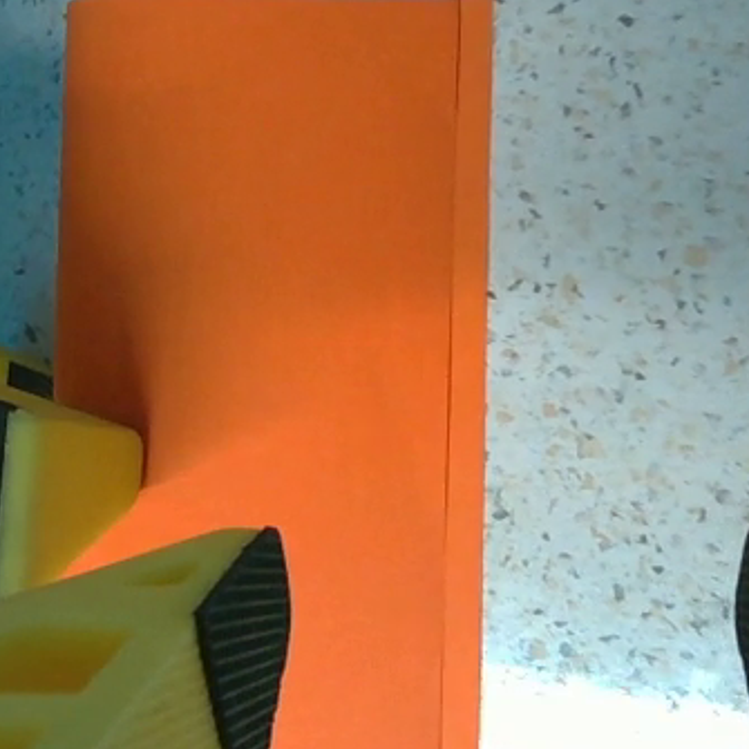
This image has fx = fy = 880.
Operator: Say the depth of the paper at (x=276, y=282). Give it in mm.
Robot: 172
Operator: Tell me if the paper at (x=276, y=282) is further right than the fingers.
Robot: nope
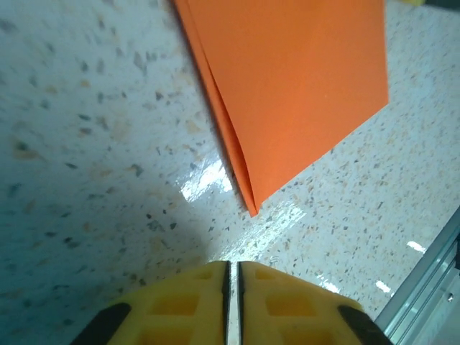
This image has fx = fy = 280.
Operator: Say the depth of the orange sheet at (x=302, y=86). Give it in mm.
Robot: 103
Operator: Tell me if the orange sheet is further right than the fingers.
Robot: yep
